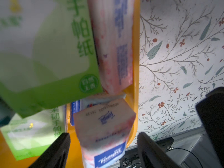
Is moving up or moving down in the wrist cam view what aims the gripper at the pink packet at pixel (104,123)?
Up.
